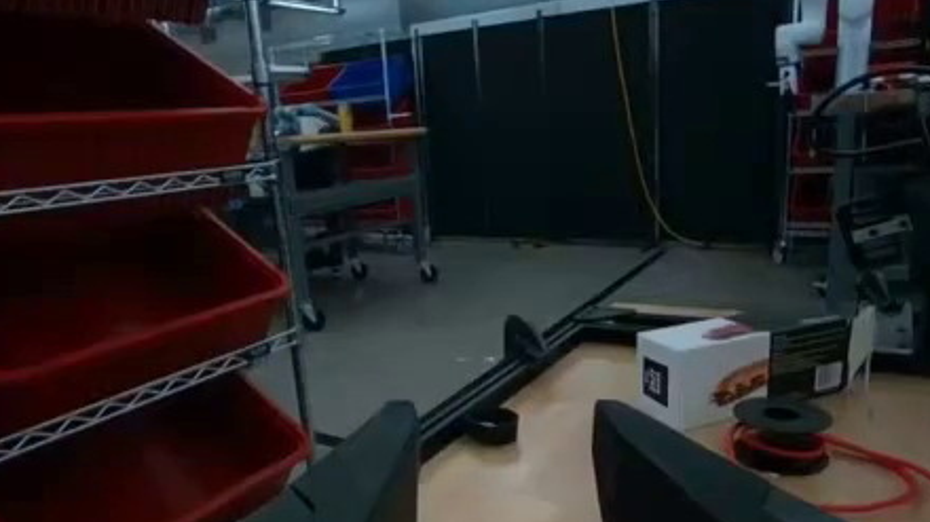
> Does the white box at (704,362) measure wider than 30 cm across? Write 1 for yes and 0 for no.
0
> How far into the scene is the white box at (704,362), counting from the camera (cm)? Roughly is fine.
about 55 cm
